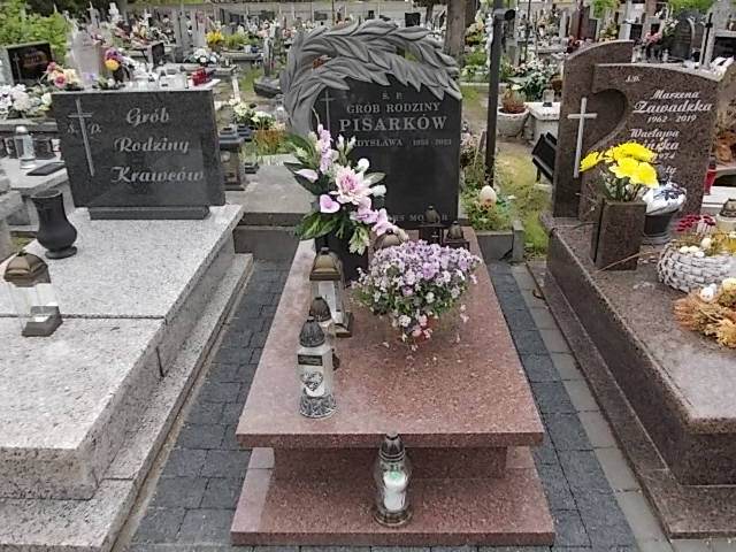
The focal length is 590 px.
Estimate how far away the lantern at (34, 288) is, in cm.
226.8
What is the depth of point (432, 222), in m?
2.601
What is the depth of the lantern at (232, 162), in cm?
382.5
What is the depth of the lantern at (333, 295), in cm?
221.5
